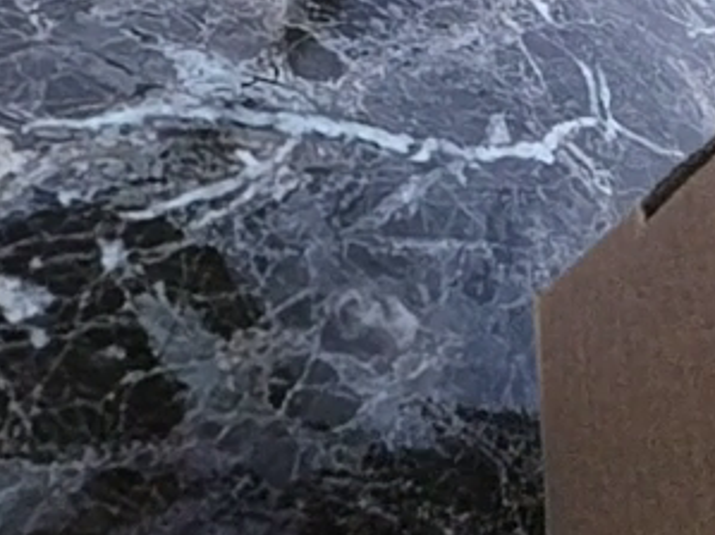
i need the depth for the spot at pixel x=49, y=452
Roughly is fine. 12 centimetres
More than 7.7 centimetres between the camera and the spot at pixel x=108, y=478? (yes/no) yes
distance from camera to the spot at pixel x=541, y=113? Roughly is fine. 24 centimetres
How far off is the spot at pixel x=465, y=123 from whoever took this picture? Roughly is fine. 22 centimetres
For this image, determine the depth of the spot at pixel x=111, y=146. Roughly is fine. 15 centimetres
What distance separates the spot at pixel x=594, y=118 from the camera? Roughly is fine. 26 centimetres
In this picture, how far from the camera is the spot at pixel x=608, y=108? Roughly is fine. 27 centimetres
